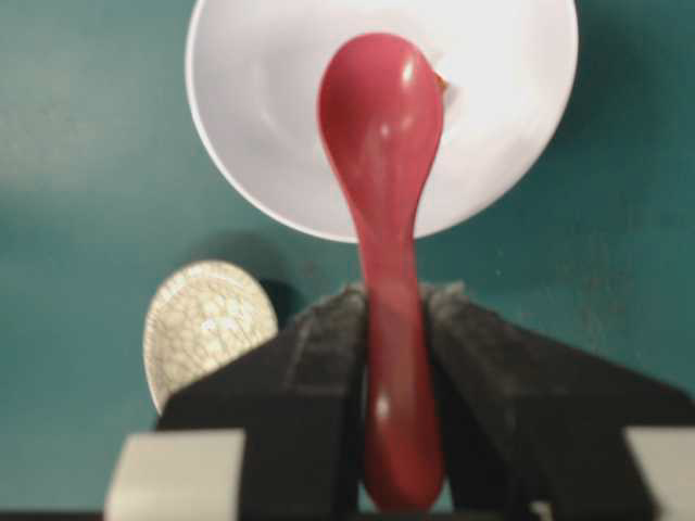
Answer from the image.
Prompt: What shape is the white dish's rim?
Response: Round

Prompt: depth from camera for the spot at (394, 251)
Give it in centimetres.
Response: 15.6

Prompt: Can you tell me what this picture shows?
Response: A gripper holds a red spoon above a white bowl on a dark teal surface, with a small round cream-colored item with a crackled pattern nearby.

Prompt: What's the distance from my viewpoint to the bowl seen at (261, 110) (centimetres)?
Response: 31.7

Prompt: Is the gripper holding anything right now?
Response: Yes, it is holding a red spoon.

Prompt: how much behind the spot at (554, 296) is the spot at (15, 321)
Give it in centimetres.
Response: 4.8

